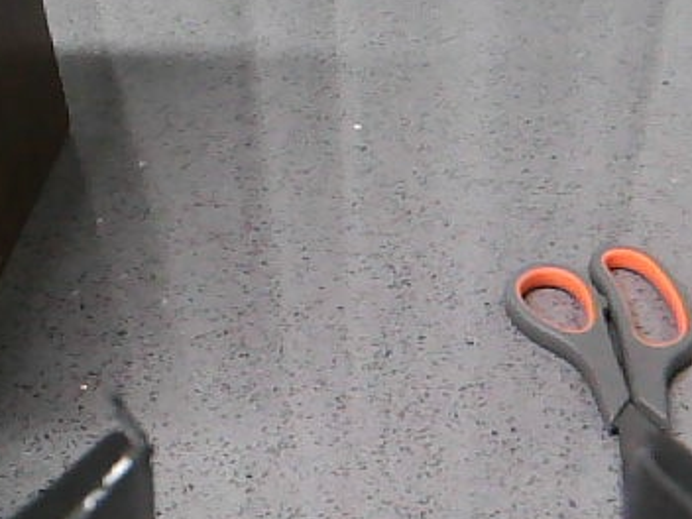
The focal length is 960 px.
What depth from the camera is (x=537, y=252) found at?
448 mm

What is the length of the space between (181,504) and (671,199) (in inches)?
11.09

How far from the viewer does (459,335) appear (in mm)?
407

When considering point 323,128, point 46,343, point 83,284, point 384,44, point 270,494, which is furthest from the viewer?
point 384,44

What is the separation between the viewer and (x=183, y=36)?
0.627 meters

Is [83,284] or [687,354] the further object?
[83,284]

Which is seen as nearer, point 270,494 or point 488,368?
point 270,494

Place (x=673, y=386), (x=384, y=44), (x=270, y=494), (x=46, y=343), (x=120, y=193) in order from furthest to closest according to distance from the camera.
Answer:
(x=384, y=44)
(x=120, y=193)
(x=46, y=343)
(x=673, y=386)
(x=270, y=494)

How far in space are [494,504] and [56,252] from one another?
238 millimetres

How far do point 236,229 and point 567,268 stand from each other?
15.8 cm

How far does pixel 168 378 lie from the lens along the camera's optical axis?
0.394 metres

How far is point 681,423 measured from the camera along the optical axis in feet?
1.199

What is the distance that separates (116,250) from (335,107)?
0.537ft

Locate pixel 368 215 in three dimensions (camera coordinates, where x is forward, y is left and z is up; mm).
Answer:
(474, -11, 22)

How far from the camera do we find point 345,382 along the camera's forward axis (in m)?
0.388

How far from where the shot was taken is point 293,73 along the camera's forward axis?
23.12 inches

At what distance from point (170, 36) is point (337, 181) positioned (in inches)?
7.82

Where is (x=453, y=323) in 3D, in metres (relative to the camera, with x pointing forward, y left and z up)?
(0.412, -0.046, -0.028)

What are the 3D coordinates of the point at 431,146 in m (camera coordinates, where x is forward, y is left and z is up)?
(0.521, -0.047, 0.062)

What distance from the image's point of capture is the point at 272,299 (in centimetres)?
42.8

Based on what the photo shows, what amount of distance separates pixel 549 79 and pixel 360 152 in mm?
137

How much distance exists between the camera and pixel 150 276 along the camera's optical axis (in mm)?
442

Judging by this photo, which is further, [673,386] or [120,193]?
[120,193]
